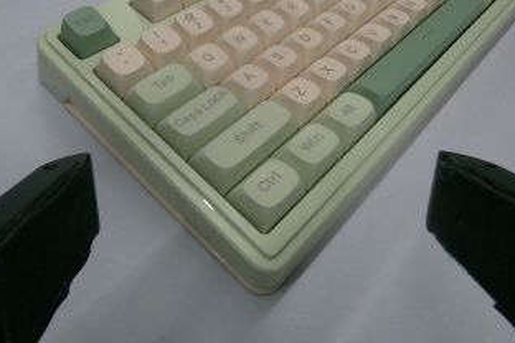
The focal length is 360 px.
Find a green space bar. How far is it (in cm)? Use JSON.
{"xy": [385, 81], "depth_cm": 15.2}
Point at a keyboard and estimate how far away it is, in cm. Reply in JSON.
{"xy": [255, 75], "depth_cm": 14.6}
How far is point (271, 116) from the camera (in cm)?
13.4
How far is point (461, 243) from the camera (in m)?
0.078
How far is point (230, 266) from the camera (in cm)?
12.3
